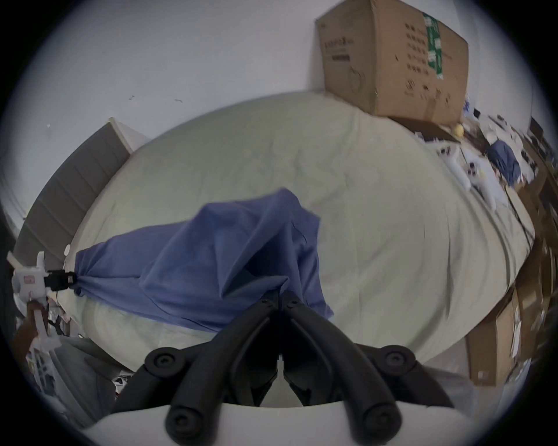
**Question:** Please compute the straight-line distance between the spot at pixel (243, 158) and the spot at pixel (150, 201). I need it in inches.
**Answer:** roughly 10.0in

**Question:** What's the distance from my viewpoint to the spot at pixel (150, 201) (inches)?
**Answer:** 12.8in or so.

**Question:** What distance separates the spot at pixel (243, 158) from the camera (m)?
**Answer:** I'd say 0.339m.

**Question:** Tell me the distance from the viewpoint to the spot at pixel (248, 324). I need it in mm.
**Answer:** Roughly 71mm from the viewpoint.

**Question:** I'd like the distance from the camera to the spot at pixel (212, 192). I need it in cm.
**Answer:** Depth: 28.7cm.

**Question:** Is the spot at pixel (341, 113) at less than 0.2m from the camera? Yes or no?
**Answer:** no

